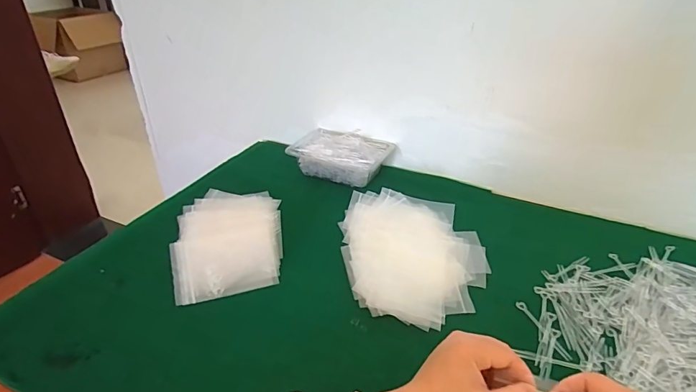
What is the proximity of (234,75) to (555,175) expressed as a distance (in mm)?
720

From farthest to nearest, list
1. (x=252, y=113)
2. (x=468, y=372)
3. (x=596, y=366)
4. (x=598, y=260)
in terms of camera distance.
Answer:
1. (x=252, y=113)
2. (x=598, y=260)
3. (x=596, y=366)
4. (x=468, y=372)

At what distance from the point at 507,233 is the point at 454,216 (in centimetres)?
8.3

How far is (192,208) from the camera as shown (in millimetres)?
653

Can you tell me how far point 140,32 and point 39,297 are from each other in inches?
27.55

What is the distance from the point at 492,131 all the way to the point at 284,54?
1.574 feet

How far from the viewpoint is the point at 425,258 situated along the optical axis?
1.916 ft

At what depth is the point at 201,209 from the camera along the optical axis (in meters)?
0.647

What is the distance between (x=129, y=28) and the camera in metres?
0.961

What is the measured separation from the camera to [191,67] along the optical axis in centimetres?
100.1

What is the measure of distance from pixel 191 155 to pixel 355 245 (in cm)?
67.7

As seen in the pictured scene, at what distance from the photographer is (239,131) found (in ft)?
3.499

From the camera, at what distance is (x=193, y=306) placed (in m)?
0.522

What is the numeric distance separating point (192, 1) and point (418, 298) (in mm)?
772

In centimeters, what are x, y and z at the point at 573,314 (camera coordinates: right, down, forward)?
(27.4, 14.4, 51.7)

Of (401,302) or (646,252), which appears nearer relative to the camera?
(401,302)

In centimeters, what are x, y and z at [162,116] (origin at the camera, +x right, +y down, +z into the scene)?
(-46.2, -19.8, 106.0)

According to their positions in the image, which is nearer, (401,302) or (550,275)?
(401,302)

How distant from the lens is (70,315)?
478 millimetres

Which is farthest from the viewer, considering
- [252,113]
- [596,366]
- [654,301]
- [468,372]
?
[252,113]

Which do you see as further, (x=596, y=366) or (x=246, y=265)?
(x=246, y=265)

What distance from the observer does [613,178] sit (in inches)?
26.54

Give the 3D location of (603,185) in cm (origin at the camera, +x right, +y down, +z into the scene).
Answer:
(41.2, -1.6, 68.5)
